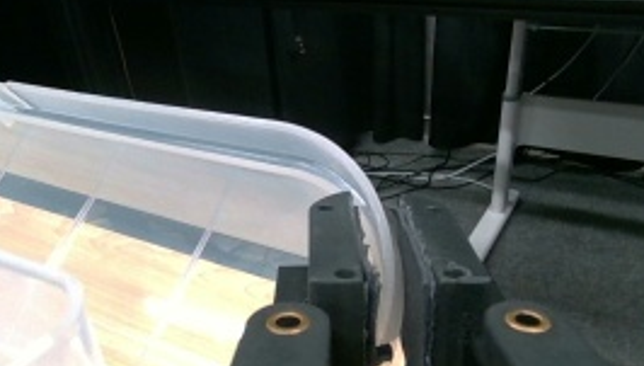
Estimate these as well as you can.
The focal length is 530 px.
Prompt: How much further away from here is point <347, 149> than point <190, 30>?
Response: roughly 0.57 m

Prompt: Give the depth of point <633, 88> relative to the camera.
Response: roughly 1.58 m

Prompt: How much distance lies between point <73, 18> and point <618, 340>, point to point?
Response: roughly 1.47 m

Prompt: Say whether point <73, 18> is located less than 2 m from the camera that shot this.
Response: yes

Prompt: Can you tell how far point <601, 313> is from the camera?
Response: roughly 1.24 m

